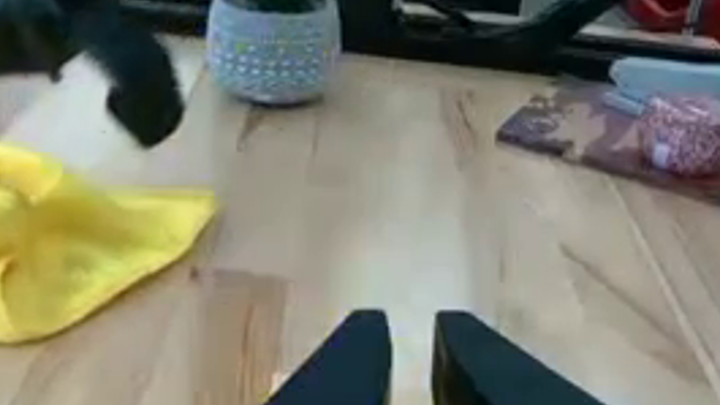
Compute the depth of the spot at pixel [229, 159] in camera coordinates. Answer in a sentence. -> From where the picture was taken, the spot at pixel [229, 159] is about 551 millimetres away.
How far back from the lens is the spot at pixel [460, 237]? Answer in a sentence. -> The depth of the spot at pixel [460, 237] is 494 millimetres.
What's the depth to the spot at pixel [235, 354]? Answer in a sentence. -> The depth of the spot at pixel [235, 354] is 373 millimetres.
